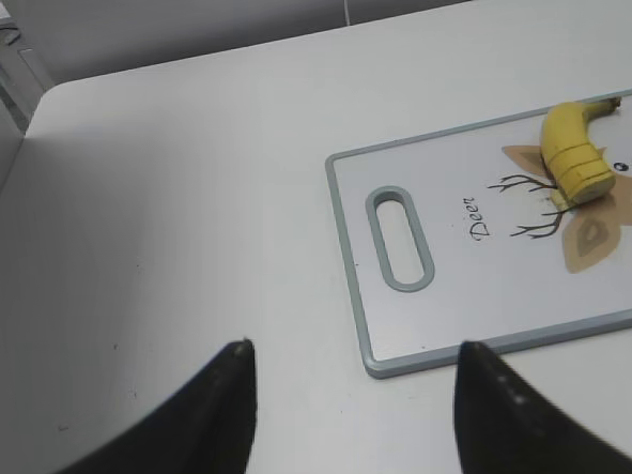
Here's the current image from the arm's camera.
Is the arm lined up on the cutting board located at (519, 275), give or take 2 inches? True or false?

False

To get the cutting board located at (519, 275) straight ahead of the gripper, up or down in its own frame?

Down

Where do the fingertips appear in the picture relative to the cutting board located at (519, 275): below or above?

Below

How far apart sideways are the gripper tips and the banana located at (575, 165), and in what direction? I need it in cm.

Right by 17.4 centimeters

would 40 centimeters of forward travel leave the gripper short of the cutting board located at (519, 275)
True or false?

False

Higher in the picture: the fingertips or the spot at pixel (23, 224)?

The spot at pixel (23, 224)

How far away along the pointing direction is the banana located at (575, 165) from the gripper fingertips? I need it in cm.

Approx. 30.3 centimeters

